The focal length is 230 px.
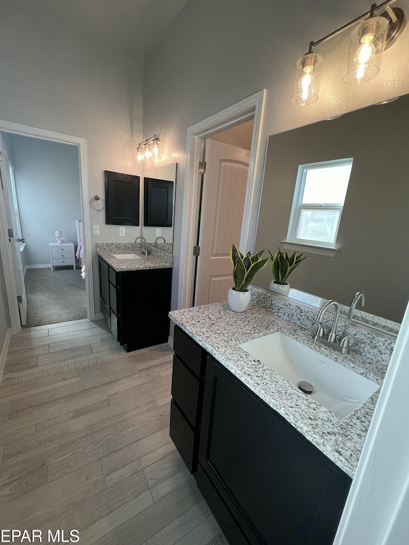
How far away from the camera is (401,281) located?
2.98ft

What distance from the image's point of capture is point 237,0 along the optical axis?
4.72ft

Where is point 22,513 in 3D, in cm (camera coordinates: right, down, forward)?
(-85, 112, 103)

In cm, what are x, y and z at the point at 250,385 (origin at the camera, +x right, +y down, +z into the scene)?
(15, 38, 75)

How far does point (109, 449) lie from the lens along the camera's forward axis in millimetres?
1355

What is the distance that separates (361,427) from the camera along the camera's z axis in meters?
0.60

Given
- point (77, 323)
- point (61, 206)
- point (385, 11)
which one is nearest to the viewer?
point (385, 11)

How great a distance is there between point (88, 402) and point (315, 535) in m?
1.60

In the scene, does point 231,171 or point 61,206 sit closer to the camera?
point 231,171

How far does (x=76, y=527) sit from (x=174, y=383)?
72cm

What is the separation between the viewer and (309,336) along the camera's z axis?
1.09 metres

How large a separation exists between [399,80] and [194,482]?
6.70 ft

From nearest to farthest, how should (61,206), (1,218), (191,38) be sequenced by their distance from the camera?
(191,38) < (1,218) < (61,206)

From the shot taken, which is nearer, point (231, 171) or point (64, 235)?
point (231, 171)

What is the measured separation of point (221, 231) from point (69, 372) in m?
1.91

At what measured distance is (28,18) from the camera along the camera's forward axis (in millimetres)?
2041

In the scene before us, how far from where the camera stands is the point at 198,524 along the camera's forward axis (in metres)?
1.06

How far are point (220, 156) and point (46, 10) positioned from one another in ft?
6.51

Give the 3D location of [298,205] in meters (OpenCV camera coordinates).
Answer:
(0.50, -0.36, 1.24)

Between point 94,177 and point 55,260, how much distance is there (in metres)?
3.35

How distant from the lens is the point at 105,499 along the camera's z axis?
1.11 meters

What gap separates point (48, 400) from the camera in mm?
1655

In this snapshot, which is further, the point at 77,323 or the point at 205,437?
the point at 77,323
